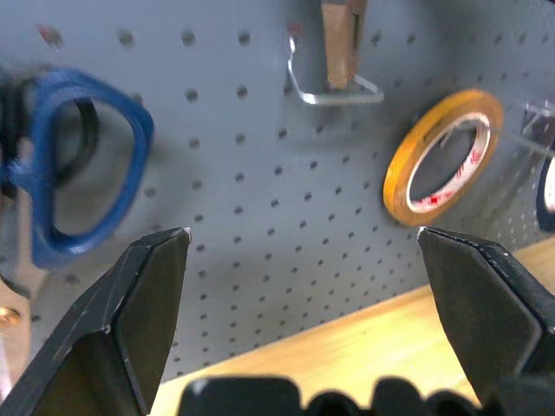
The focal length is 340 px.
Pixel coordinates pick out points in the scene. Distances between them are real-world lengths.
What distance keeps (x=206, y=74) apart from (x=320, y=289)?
0.22m

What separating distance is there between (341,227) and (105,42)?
207 mm

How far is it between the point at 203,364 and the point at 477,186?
0.30 meters

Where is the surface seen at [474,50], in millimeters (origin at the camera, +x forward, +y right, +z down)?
(242, 142, -114)

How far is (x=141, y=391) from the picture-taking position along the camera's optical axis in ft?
0.22

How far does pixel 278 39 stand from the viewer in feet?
0.59

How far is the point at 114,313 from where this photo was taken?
0.06 meters

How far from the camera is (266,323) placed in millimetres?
318

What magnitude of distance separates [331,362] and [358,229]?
0.12 m

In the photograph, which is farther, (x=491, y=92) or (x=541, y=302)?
(x=491, y=92)

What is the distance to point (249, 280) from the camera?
27.7cm

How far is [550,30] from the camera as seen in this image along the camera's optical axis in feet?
0.86

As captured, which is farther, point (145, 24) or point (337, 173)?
point (337, 173)

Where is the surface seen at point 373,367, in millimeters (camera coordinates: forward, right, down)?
(308, 87, 144)

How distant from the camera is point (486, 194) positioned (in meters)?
0.34

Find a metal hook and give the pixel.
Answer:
[336,100]

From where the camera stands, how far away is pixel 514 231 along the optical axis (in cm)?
41.9
